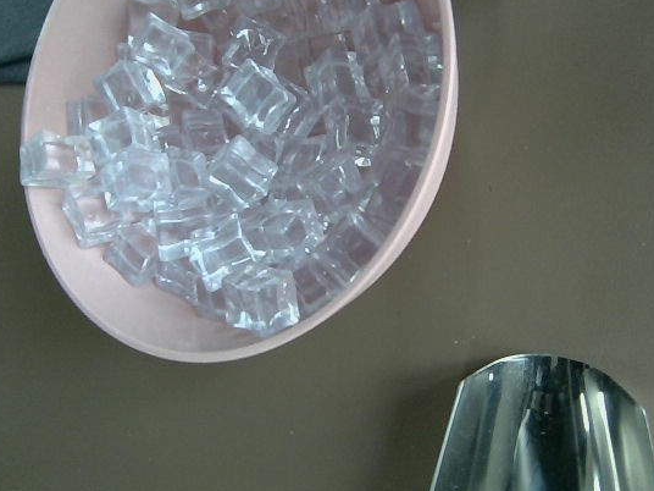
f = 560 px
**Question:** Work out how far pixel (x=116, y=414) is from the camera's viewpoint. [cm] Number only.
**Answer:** 35.5

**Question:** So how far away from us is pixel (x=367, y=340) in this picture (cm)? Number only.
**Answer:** 28.4

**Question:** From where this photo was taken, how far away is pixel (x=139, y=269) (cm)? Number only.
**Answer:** 25.3

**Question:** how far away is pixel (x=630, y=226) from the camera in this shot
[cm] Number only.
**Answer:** 23.4

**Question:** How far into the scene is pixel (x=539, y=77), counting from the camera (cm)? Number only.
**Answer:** 25.2

